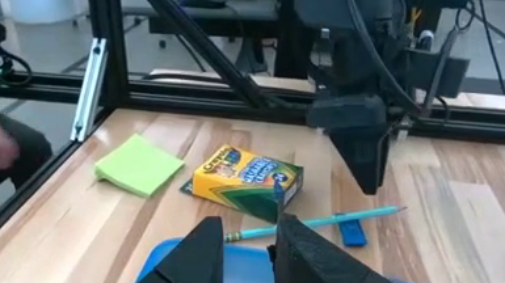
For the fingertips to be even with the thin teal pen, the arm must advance 26cm.
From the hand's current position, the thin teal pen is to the right.
